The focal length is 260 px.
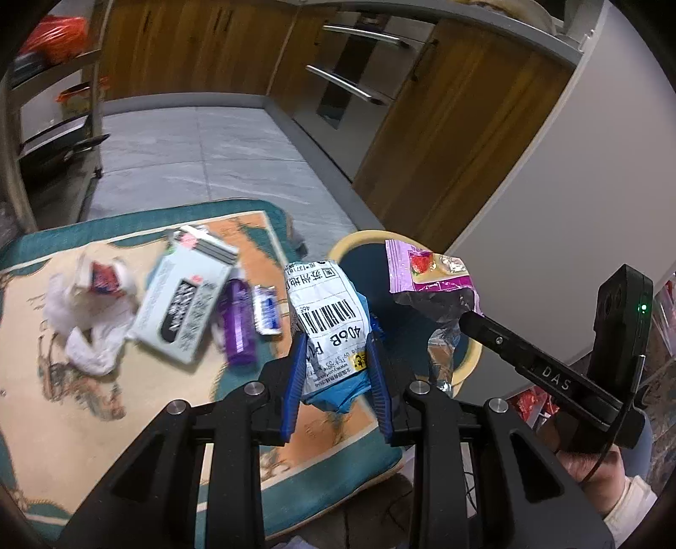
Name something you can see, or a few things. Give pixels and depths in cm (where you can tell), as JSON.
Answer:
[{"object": "teal-bordered orange patterned mat", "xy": [51, 422]}, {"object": "crumpled white plastic bag", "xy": [93, 321]}, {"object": "white barcode label", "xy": [330, 313], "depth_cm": 12.4}, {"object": "purple wrapper", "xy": [239, 325], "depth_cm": 23.3}]

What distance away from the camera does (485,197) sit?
1.521 ft

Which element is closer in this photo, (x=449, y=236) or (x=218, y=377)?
(x=218, y=377)

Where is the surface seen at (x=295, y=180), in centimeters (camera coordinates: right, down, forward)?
(-14.8, -36.6, 92.3)

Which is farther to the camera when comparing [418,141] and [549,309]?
[418,141]

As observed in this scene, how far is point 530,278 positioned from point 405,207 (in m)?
0.397

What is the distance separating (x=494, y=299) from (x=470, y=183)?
0.863 ft

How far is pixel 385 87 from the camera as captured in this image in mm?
606

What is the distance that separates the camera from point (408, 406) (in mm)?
72

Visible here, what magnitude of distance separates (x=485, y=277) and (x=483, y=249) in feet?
0.159

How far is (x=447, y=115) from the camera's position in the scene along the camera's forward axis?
0.481 metres

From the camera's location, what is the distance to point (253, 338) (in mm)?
236

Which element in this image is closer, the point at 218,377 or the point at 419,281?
the point at 419,281

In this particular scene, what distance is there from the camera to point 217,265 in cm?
24.0

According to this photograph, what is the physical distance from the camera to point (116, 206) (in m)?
0.538

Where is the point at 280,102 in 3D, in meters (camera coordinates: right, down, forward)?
(-0.294, -0.960, 1.169)

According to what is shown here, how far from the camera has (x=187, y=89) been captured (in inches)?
39.61

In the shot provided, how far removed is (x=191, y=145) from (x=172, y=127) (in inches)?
9.52
